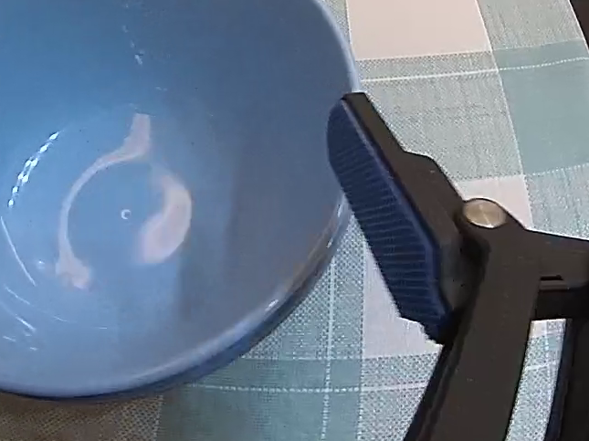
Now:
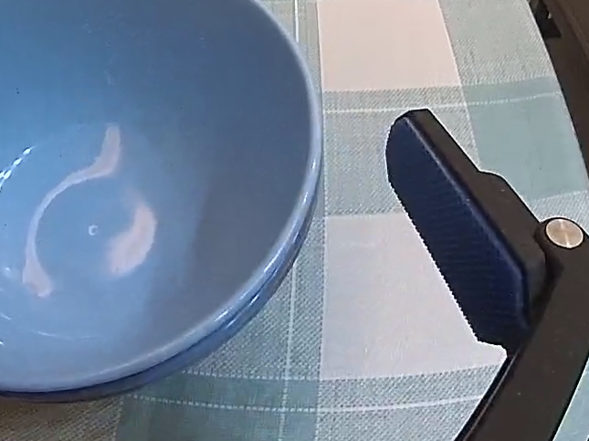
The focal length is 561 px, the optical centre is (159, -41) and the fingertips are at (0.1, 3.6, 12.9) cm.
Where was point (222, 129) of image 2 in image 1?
[258, 107]
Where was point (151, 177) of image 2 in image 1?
[182, 157]
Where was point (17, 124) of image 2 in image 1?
[45, 110]
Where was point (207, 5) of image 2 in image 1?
out of view
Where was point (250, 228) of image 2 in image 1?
[288, 207]
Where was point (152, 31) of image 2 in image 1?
[181, 8]
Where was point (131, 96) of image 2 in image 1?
[158, 74]
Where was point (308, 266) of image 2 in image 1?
[347, 242]
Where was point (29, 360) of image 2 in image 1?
[67, 359]
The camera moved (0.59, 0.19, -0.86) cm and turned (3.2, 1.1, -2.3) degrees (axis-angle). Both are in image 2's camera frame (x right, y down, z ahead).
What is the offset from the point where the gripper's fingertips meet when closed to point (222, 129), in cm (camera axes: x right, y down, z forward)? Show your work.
Match in image 1: (258, 107)
Lens distortion: small
Corrected for the turn = (258, 107) rotated by (-3.2, -1.1, 2.3) degrees = (242, 144)
Parallax in x = 242 - 222 = 20 px
Pixels from centre = 242 - 159 = 83 px
Depth = (focal length × move right - pixels from centre × move ahead) / parallax = (561 × 0.59 - 83 × (-0.86)) / 20 = (330.99 - (-71.38)) / 20 = 402.37 / 20 = 20.1 cm
Right of the camera ≈ 2.3 cm
Down from the camera ≈ 6.3 cm
From the fingertips = (right, down, depth) - fingertips = (2.3, 6.3, 20.1) - (0.1, 3.6, 12.9) = (2.2, 2.7, 7.2) cm
Is that point where the fingertips would close? no
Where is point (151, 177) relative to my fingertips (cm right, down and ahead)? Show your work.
Match in image 1: (182, 157)
Lens distortion: too large to triangulate
Estimated depth ≈ 21.7 cm
Right of the camera ≈ -0.3 cm
Down from the camera ≈ 8.9 cm
From the fingertips = (right, down, depth) - fingertips = (-0.3, 8.9, 21.7) - (0.1, 3.6, 12.9) = (-0.4, 5.3, 8.8) cm
Is that point where the fingertips would close? no
